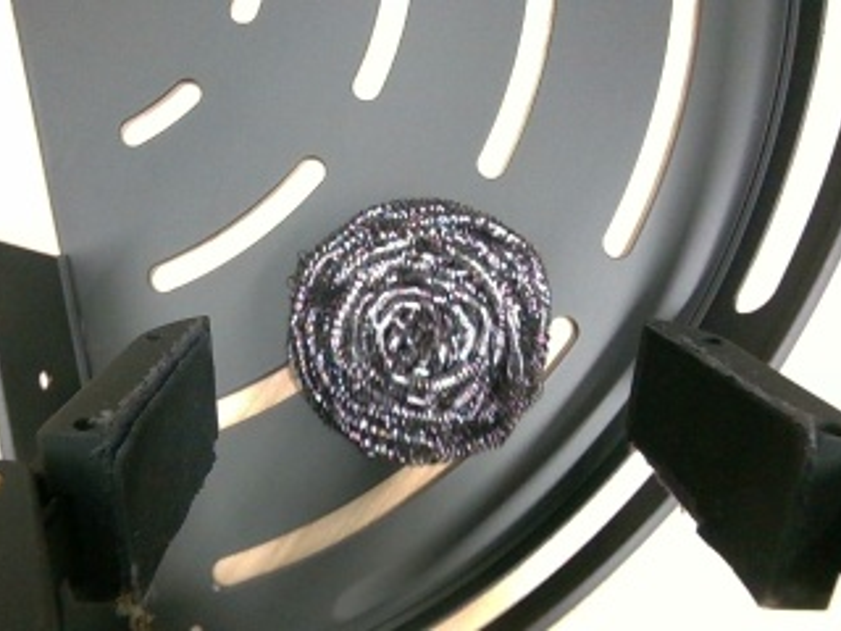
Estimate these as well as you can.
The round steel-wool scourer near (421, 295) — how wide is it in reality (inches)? 2.1
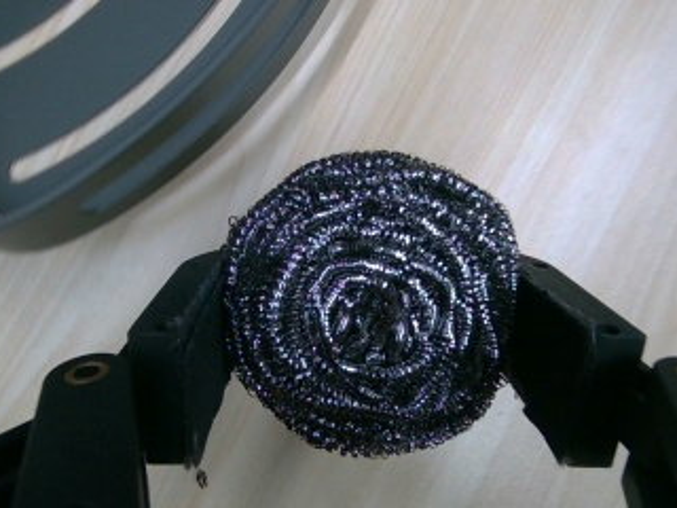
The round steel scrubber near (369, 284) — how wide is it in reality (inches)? 2.1
